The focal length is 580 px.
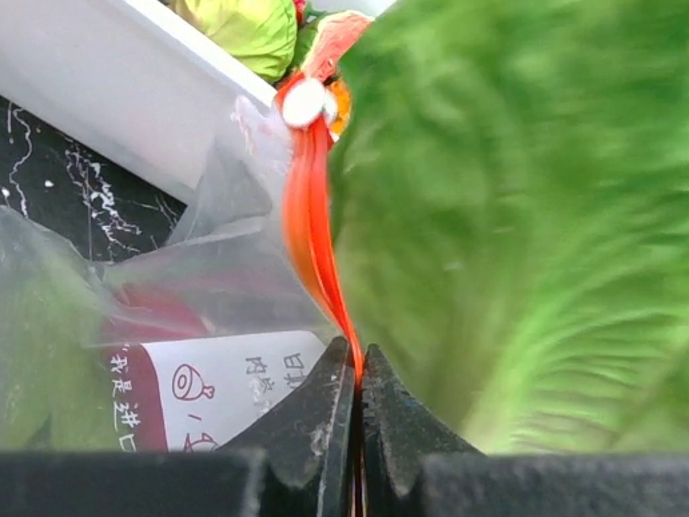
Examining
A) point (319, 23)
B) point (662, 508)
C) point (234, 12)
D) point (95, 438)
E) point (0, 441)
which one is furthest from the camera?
point (319, 23)

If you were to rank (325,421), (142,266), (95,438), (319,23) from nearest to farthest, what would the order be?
1. (325,421)
2. (95,438)
3. (142,266)
4. (319,23)

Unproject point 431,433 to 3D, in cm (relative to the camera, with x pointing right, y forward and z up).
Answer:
(1.3, 8.6, -2.7)

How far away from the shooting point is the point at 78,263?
1.173 feet

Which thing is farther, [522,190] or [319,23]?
[319,23]

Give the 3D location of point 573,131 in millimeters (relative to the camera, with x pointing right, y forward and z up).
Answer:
(54, 136, 30)

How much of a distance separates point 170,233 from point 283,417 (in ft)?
1.12

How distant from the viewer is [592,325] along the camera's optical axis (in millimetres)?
144

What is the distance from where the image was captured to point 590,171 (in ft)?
0.45

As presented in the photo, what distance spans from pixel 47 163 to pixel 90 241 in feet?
0.19

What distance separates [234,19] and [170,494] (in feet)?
1.42

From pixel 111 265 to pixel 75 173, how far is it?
0.224 ft

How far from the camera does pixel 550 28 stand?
0.440 ft

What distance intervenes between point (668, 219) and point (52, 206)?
1.137 ft

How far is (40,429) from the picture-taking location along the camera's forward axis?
0.997ft

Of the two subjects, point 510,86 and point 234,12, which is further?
point 234,12

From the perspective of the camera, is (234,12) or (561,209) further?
(234,12)

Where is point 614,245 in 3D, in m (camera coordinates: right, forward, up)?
(0.067, 0.141, 0.003)

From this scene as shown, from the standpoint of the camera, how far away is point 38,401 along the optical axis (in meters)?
0.31

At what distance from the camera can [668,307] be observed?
0.14 metres

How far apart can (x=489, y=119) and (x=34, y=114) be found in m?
0.33

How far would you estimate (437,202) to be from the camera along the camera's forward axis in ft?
0.47

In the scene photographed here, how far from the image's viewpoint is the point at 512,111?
138mm
